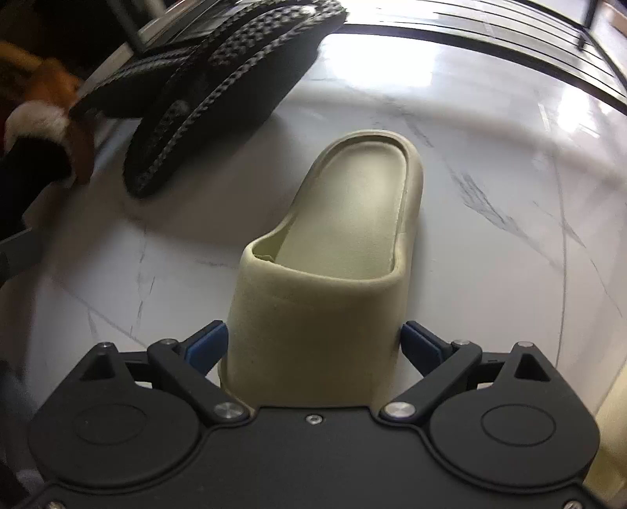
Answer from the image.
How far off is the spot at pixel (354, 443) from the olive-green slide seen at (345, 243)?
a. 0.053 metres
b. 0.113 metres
b. 0.113 metres
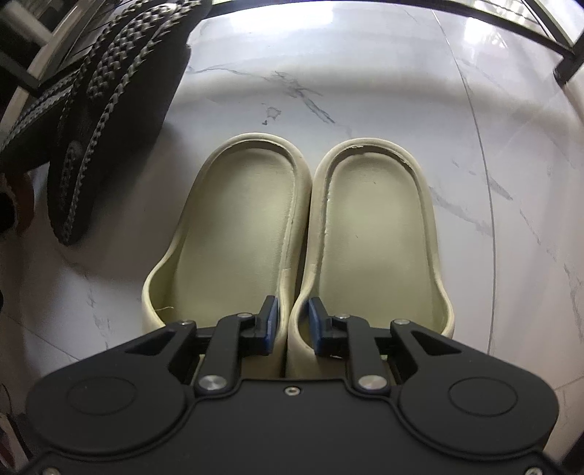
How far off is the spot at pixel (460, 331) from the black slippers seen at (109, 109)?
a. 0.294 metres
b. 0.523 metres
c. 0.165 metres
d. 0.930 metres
a. 0.294 metres
